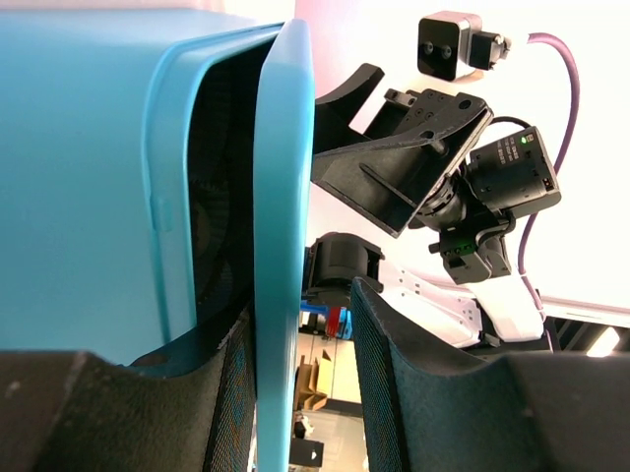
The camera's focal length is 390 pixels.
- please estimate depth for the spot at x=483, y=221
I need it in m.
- 0.355 m
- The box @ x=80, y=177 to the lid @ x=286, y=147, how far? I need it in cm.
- 4.3 cm
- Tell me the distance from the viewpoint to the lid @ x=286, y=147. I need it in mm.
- 85 mm
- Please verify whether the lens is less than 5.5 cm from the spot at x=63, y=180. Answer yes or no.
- no
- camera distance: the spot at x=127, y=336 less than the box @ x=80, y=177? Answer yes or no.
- no
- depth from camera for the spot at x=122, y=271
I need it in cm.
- 9.0 cm
